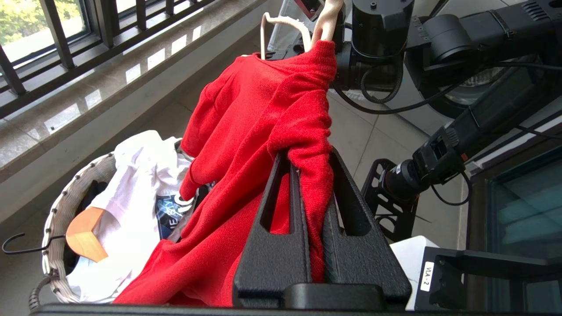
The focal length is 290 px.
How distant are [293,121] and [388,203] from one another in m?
0.664

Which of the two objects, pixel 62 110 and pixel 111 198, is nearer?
pixel 111 198

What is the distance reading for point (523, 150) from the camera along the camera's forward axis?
1.477 meters

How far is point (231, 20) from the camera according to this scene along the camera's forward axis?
119.3cm

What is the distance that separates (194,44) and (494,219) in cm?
166.5

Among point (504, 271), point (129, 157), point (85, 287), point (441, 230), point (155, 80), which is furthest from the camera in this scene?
point (441, 230)

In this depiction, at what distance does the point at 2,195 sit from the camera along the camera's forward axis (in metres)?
0.675

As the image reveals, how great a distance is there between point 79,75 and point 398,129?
151.6cm

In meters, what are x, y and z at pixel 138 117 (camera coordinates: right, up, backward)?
(-0.521, 0.164, -1.032)

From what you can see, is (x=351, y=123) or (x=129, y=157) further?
(x=351, y=123)

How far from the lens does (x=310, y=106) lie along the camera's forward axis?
126mm

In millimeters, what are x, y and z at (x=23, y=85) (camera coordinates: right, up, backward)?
(-615, 185, -672)

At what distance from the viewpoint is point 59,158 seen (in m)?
0.778

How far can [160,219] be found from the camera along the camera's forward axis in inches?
24.34

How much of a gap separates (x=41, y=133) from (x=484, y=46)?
0.895m

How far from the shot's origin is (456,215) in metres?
1.476

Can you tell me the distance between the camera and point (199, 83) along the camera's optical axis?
1.285m

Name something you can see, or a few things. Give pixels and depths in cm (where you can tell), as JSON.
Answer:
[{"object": "laundry basket", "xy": [62, 210], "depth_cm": 58.5}, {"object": "wooden hanger", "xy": [85, 235]}, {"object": "white printed shirt", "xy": [140, 175], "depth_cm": 65.0}]
